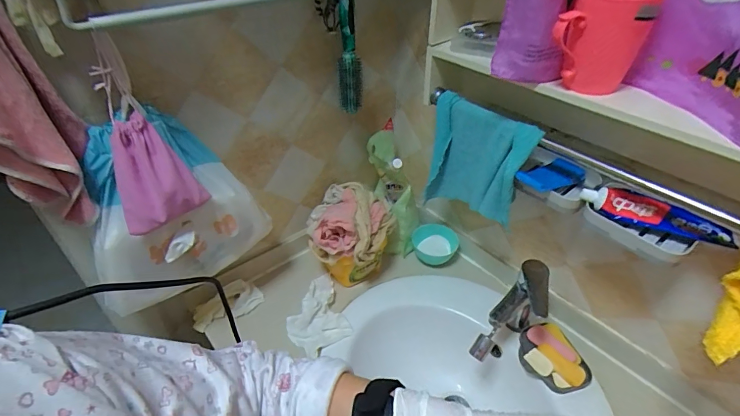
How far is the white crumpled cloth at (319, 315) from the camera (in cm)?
78.0
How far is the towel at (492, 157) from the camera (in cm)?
66.8
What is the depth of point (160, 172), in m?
0.476
